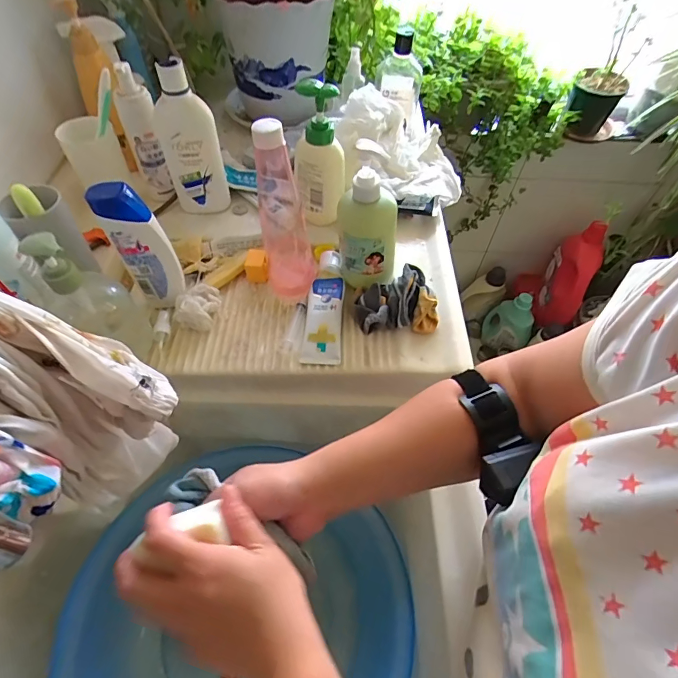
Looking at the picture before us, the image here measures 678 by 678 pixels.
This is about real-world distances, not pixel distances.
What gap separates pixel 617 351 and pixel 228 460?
0.470 meters

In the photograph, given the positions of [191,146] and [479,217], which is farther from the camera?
[479,217]

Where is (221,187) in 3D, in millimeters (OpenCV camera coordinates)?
(-176, -226, 611)

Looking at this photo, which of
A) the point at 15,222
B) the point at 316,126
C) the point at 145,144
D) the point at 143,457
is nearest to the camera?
the point at 143,457

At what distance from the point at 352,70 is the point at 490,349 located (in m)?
1.306

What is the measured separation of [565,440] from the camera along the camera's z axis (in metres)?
0.270

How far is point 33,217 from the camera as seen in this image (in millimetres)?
433

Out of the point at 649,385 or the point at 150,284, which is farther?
the point at 150,284

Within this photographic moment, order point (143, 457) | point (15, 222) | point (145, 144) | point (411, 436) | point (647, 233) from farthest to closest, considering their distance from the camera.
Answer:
1. point (647, 233)
2. point (145, 144)
3. point (15, 222)
4. point (143, 457)
5. point (411, 436)

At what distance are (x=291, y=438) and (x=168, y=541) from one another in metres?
0.313

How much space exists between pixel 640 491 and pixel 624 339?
0.092 metres

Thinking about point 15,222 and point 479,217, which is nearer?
point 15,222

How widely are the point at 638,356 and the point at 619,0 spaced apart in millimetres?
1271

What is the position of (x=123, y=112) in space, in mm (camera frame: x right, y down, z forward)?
(-284, -298, 537)

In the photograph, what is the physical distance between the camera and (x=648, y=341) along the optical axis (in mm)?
229

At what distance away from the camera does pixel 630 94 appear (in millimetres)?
1200

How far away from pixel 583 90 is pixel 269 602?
1456mm

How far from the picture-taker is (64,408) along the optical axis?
0.275 m

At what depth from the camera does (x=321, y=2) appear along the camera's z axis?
61.8 centimetres

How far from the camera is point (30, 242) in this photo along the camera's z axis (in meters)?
0.362

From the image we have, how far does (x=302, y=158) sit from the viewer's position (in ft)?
1.762

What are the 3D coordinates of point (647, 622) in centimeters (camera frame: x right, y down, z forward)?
(13.9, 12.8, 18.4)

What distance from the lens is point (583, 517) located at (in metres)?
0.213
